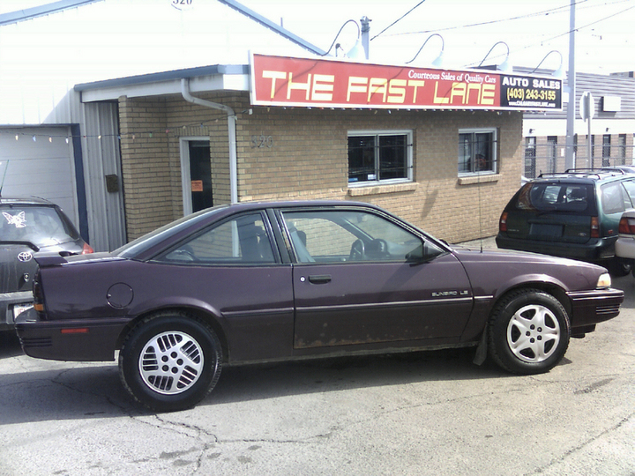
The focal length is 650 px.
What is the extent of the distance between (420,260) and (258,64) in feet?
13.6

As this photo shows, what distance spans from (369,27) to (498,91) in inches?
233

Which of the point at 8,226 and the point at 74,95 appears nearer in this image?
the point at 8,226

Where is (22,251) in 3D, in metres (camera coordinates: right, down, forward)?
(-2.87, 0.13, 6.30)

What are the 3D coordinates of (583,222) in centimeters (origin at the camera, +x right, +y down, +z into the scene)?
(362, -21, 882)

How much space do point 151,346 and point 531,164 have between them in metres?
22.6

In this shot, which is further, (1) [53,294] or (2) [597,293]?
(2) [597,293]

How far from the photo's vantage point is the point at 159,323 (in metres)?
4.67

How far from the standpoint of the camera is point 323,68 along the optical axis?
9102mm

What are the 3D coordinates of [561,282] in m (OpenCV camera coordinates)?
(2.08, 0.38, 5.52)

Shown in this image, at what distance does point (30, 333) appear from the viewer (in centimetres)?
460

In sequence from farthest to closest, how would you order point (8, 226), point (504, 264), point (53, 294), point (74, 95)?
point (74, 95) > point (8, 226) > point (504, 264) > point (53, 294)

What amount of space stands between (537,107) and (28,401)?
11382 mm

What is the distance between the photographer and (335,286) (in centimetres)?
502

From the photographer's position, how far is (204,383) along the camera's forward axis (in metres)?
4.79

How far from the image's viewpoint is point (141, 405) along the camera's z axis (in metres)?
4.88

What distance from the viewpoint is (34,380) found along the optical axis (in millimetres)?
5621

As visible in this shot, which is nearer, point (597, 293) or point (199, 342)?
point (199, 342)

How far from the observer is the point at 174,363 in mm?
4707

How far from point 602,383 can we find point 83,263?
13.9 feet

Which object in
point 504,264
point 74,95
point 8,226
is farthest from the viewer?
point 74,95

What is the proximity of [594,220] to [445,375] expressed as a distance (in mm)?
4391

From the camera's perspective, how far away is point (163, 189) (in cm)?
1069
